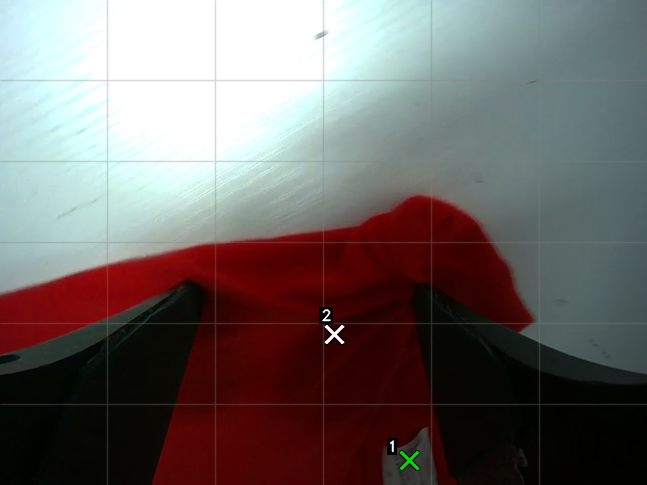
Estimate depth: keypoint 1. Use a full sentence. Seen from the camera, keypoint 1 lies at a depth of 17.0 cm.
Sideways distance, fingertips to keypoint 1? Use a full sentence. Centering the tool tip on keypoint 1 calls for a sideways translation of 4.4 cm to the right.
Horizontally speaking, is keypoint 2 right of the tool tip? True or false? true
